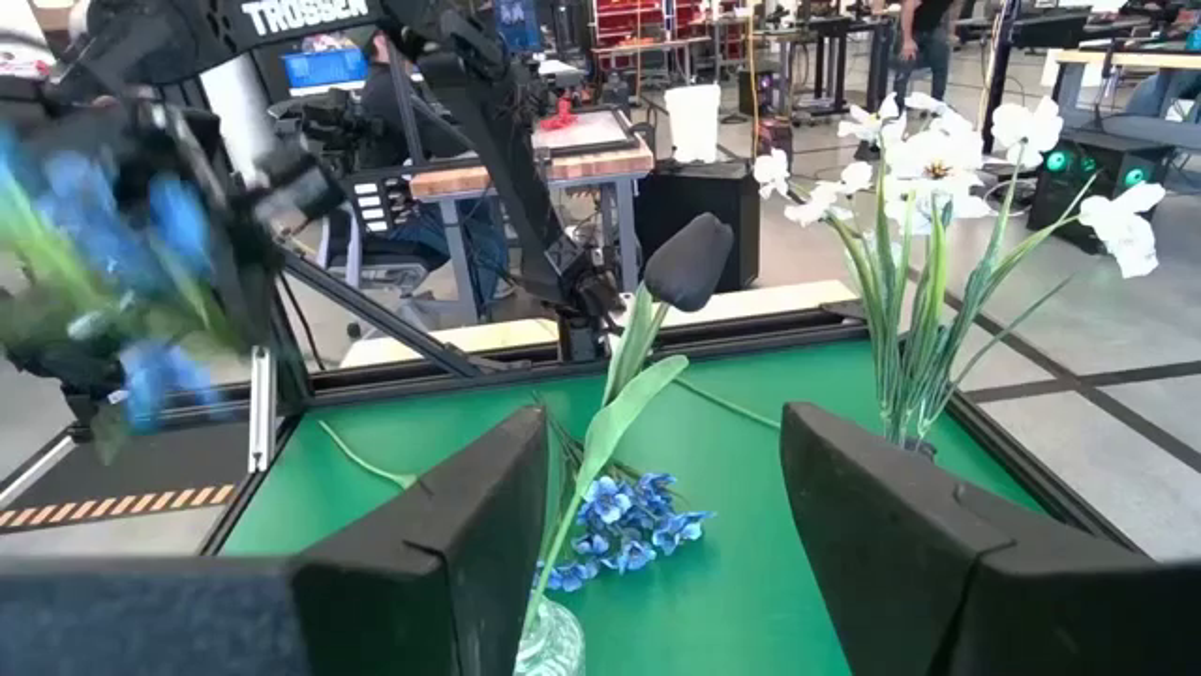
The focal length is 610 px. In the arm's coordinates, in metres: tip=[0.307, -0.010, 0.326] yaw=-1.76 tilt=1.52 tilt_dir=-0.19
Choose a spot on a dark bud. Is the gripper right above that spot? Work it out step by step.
Dark bud: at (685, 258)
Where the gripper would land: below the image
Offset right in the image ≈ 0.028 m
Offset up in the image ≈ 0.179 m
Image right, in the arm's axes = (cos(yaw), sin(yaw)) = (cos(-1.76), sin(-1.76)) = (-0.188, -0.982)
Image up, in the arm's axes = (-sin(yaw), cos(yaw)) = (0.982, -0.188)
Move = offset right · image right + offset up · image up = 0.028 · (-0.188, -0.982) + 0.179 · (0.982, -0.188) = (0.171, -0.061) m
New position = tip + move = (0.307, -0.010) + (0.171, -0.061) = (0.478, -0.071) m
Distance to move = √(0.171² + (-0.061)²) = 0.182 m
Lined up (within 0.02 m)? 0.182 ≥ 0.02, so no
